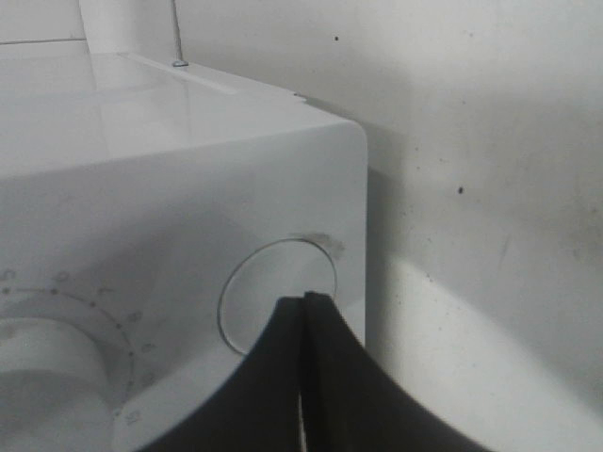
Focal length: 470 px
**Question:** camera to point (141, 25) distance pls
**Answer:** Roughly 414mm

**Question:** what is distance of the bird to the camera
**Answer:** Can't see any bird

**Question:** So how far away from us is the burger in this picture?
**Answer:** Not found

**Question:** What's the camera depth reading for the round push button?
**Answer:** Roughly 123mm

